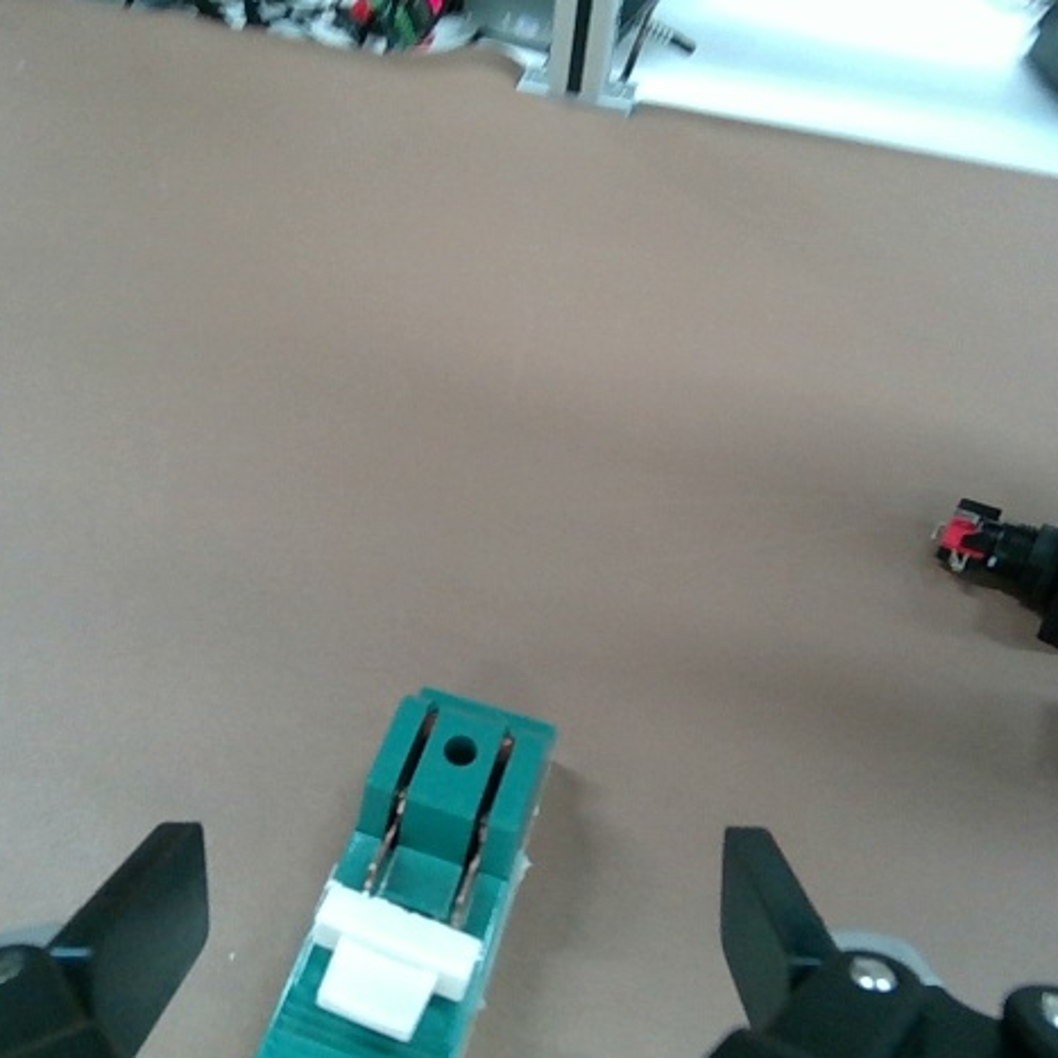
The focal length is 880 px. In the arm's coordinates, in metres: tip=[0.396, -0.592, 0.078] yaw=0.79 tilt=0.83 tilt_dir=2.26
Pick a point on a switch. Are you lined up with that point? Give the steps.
Switch: at (417, 898)
Where the gripper would land, going straight down: (456, 952)
Gap right in the picture ≈ -0.010 m
Gap up in the picture ≈ 0.017 m
Picture right, in the arm's axes = (cos(yaw), sin(yaw)) = (cos(0.79), sin(0.79)) = (0.704, 0.710)
Picture up, in the arm's axes = (-sin(yaw), cos(yaw)) = (-0.710, 0.704)
Move = gap right · picture right + gap up · picture up = -0.010 · (0.704, 0.710) + 0.017 · (-0.710, 0.704) = (-0.019, 0.005) m
Target = tip + move = (0.396, -0.592) + (-0.019, 0.005) = (0.377, -0.587) m
Distance to move = √((-0.019)² + 0.005²) = 0.01965 m
Lined up (within 0.02 m)? 0.01965 < 0.02, so yes
